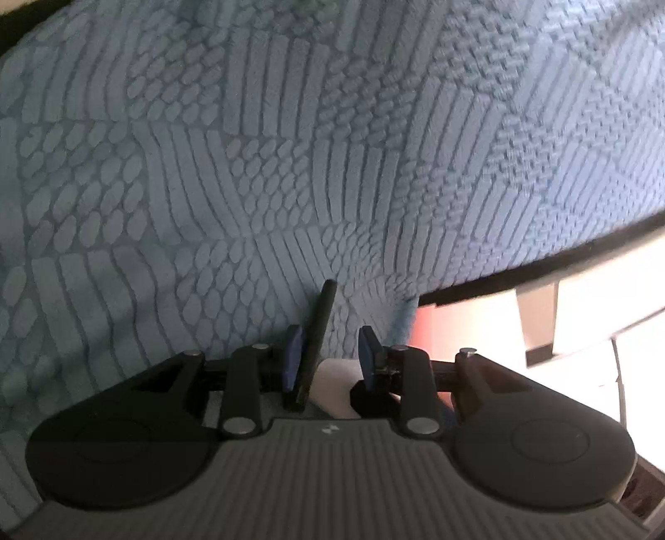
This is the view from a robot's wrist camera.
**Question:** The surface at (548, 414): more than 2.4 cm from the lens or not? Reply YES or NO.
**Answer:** YES

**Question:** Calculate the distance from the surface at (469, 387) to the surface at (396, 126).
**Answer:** distance from the surface at (469, 387) to the surface at (396, 126) is roughly 17.2 cm

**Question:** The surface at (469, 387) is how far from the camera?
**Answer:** The surface at (469, 387) appears at a camera distance of 7.6 cm.

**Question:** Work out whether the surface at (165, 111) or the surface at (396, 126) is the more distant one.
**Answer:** Between the surface at (165, 111) and the surface at (396, 126), the greater distance from the camera belongs to the surface at (396, 126).

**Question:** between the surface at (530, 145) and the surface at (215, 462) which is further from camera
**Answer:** Comparing the surface at (215, 462) and the surface at (530, 145), the more distant object is the surface at (530, 145).

